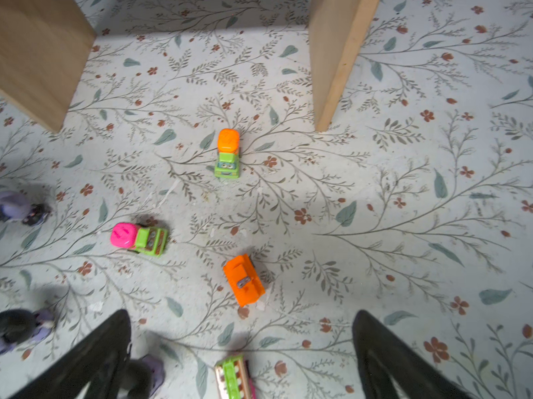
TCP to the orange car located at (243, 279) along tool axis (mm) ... 92
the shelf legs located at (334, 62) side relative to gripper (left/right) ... right
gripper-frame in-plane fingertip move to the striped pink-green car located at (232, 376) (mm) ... 6 left, 122 down
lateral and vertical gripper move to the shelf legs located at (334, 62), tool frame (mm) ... 93 right, 97 up
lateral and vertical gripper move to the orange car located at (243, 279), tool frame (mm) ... 3 right, 75 down
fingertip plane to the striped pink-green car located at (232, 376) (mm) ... 40
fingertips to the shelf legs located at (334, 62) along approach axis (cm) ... 18.4
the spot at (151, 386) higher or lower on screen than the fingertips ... lower
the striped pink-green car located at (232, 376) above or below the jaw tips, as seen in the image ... below
